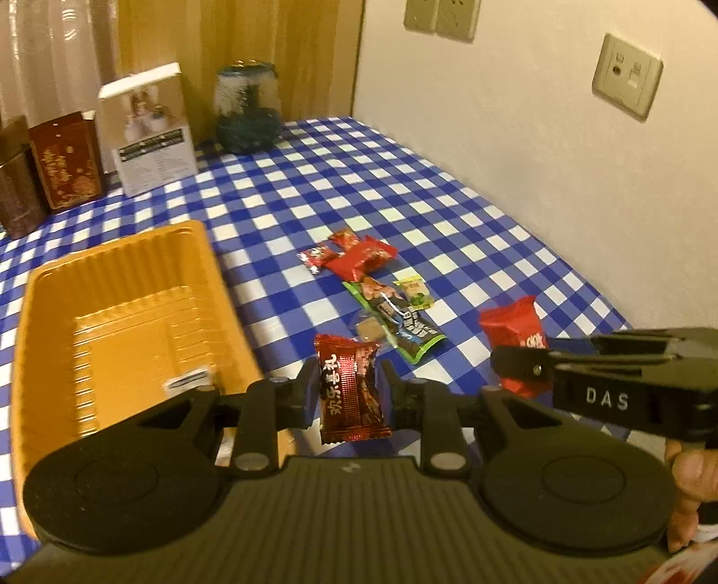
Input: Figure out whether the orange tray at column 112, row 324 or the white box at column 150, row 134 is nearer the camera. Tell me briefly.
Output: It looks like the orange tray is nearer.
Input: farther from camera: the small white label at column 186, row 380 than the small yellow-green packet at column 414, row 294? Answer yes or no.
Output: no
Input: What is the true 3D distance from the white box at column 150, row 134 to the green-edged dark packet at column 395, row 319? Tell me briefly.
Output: I get 453 millimetres.
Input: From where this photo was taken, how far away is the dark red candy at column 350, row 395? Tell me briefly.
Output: Looks like 146 millimetres.
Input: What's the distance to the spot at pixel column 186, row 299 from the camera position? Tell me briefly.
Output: It's about 333 millimetres away.
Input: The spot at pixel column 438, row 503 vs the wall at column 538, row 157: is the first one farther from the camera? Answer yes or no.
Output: no
